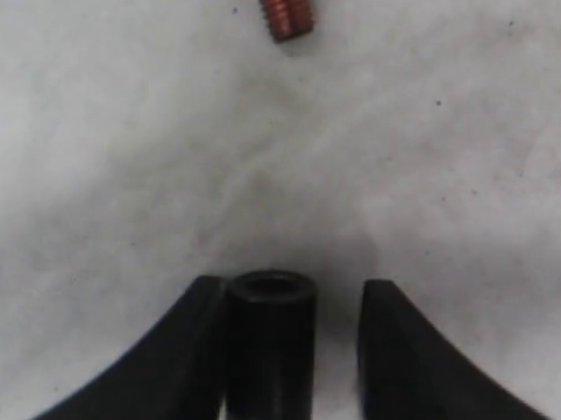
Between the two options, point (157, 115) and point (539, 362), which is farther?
point (539, 362)

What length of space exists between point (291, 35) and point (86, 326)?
6.9 cm

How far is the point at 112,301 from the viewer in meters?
0.12

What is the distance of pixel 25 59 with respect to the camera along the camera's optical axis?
102mm

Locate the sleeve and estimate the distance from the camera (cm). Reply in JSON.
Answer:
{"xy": [269, 365], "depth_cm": 10.5}

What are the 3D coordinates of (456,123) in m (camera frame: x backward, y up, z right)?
(-0.117, 0.018, 0.036)

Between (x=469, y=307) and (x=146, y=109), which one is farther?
(x=469, y=307)

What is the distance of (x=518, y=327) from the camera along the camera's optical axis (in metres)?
0.13

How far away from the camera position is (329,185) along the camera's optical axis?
116 mm

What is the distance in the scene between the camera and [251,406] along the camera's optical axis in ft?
0.35

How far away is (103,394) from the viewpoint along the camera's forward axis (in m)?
0.08

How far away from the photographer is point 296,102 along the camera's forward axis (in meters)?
0.11

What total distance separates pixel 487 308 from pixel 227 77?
0.08 meters

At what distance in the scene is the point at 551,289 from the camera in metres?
0.13

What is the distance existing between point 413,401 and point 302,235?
42 millimetres

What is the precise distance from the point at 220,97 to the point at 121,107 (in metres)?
0.02

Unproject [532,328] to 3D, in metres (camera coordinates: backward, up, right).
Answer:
(-0.132, -0.026, 0.057)
